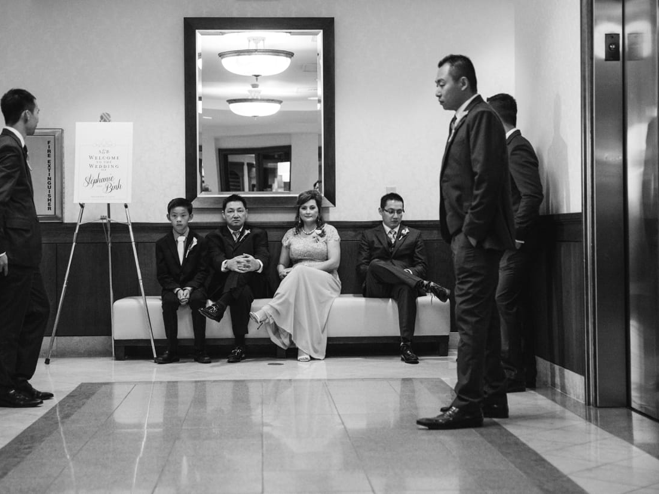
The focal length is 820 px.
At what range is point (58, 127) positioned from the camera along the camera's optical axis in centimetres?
662

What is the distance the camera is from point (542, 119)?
5.04 metres

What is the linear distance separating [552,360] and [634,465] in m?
1.71

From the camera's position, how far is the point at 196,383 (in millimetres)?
4998

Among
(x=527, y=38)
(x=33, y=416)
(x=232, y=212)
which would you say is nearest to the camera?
(x=33, y=416)

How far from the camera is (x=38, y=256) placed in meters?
4.35

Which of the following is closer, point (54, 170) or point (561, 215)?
point (561, 215)

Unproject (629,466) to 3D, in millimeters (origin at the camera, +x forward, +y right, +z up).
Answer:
(3046, 1109, -813)

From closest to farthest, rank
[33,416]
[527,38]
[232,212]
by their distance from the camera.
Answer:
[33,416] < [527,38] < [232,212]

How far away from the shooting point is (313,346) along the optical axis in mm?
6183

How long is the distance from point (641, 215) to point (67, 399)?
3.16m

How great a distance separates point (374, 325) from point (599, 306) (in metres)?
2.35

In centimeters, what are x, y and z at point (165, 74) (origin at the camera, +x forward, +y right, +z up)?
(670, -135, 141)

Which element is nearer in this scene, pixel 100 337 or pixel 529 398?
pixel 529 398

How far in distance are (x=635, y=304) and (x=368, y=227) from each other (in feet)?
9.71

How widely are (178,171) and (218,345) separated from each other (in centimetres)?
147

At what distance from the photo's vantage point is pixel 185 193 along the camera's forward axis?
22.0 feet

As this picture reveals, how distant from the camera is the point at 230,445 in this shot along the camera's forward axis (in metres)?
3.39

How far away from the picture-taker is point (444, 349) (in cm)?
630

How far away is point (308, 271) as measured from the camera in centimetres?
625

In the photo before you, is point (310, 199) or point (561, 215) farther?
point (310, 199)

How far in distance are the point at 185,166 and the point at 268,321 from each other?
4.99ft

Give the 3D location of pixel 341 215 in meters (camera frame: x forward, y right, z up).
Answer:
(6.79, 0.10, 0.26)
